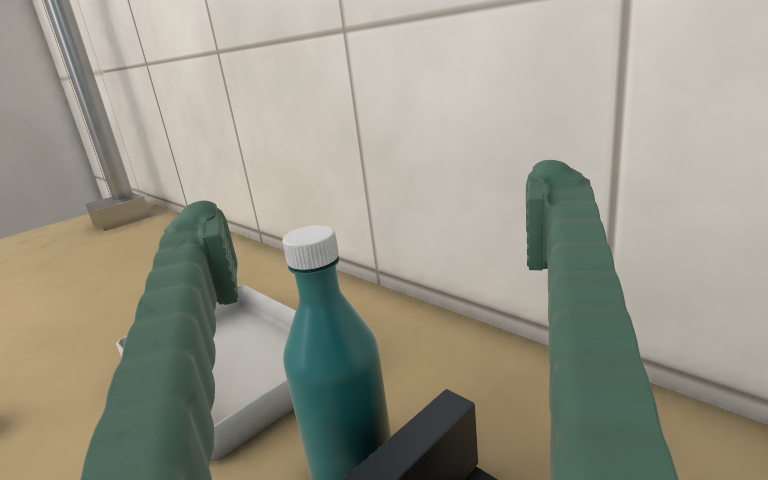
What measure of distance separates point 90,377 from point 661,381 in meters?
0.577

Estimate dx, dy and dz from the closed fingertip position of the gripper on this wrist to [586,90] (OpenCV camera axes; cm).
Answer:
(16.1, -10.7, 13.7)

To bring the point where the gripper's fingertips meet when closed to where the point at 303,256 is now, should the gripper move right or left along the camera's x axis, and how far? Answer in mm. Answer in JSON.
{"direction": "left", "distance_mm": 43}

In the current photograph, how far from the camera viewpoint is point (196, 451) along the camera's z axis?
0.100 metres

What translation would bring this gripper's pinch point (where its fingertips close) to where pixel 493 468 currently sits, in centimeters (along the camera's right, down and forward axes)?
(8.5, 18.0, 12.2)

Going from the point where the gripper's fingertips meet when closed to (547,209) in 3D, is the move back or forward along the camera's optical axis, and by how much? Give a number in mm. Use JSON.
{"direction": "back", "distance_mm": 47}

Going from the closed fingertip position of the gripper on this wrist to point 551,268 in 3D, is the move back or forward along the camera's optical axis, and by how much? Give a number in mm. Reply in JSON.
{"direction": "back", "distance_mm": 91}

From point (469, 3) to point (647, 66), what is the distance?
0.160 meters

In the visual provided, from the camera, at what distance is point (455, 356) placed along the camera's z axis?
48.5cm

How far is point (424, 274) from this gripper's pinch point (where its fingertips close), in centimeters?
35.3

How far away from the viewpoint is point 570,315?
11.3 centimetres

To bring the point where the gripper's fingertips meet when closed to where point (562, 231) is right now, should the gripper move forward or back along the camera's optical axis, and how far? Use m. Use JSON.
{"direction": "back", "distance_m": 0.075}

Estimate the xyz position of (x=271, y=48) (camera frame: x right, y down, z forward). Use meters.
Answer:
(-0.150, -0.256, 0.637)

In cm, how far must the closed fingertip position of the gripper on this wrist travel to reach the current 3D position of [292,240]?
7.1

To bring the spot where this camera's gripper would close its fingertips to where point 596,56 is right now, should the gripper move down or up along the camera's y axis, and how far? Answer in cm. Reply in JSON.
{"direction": "up", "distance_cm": 12.8}

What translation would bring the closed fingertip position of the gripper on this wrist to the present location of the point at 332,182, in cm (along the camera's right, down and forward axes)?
(-6.6, -6.8, 41.1)

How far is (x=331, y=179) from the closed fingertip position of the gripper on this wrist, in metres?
0.422

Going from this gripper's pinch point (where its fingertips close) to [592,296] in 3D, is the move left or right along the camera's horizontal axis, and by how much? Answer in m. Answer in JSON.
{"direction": "right", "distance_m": 0.056}

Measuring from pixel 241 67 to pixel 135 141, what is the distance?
584 mm

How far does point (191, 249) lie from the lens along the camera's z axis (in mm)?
185
